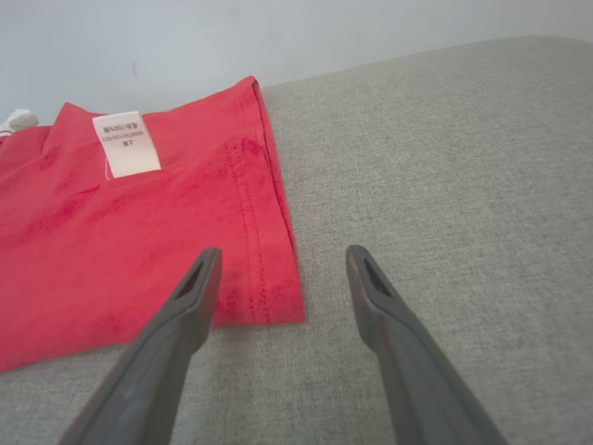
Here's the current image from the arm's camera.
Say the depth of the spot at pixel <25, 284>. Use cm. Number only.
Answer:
14.4
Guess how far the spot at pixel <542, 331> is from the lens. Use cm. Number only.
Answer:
9.8
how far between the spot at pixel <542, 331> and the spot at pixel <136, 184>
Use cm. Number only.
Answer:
19.6
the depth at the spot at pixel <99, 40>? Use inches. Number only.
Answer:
14.9
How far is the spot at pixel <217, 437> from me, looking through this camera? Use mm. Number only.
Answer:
94
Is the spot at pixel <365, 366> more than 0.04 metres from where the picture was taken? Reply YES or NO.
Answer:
YES
